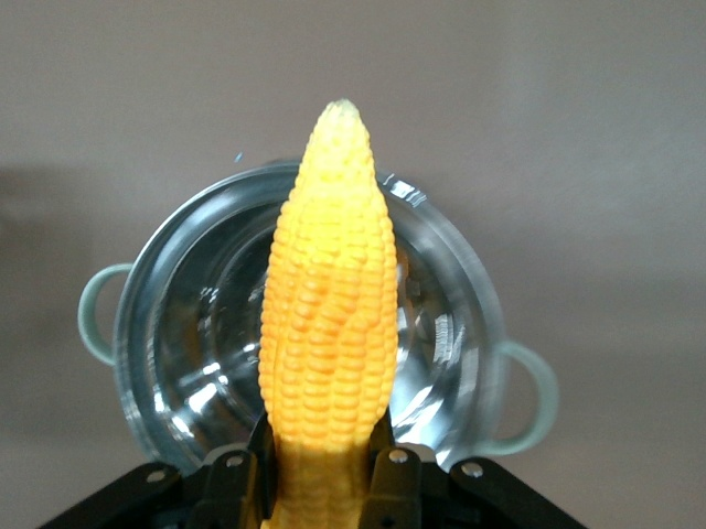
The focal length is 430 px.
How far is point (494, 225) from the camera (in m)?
0.366
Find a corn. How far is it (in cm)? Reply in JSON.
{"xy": [329, 308], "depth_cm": 12.0}
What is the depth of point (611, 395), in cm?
36.3
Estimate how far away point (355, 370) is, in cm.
12.3
